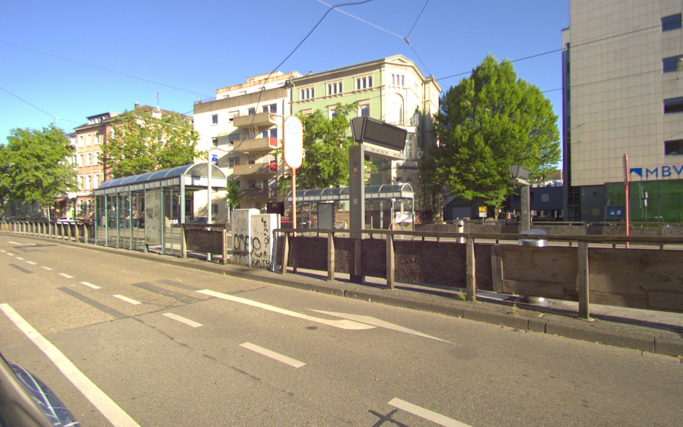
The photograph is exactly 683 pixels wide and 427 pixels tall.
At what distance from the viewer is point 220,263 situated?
10.4 metres

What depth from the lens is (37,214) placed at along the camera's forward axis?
6547 cm

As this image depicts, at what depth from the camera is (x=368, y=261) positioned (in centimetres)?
683

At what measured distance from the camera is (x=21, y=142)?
170ft

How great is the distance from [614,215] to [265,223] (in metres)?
30.0

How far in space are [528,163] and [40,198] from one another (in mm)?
64550

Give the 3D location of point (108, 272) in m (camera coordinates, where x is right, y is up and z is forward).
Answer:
(-6.16, -1.51, 9.56)

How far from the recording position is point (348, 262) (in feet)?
23.5

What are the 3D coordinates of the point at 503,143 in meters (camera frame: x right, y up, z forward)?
(12.65, 5.35, 29.01)

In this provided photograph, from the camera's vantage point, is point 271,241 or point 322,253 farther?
point 271,241

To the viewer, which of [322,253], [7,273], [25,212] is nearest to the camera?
[322,253]

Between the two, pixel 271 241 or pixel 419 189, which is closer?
pixel 271 241

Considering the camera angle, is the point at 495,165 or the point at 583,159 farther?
the point at 583,159

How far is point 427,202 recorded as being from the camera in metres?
40.4

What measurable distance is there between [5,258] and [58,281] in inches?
296

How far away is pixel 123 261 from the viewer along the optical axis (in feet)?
38.8

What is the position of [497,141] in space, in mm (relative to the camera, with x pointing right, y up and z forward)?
(11943, 5374, 28319)

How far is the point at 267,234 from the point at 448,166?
24678mm

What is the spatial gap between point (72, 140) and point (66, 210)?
11510 mm

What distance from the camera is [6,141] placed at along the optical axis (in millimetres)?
52289

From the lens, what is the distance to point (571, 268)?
15.8 ft

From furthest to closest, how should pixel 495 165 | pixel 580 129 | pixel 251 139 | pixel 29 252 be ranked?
pixel 251 139
pixel 580 129
pixel 495 165
pixel 29 252

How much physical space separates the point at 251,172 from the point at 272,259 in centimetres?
3388
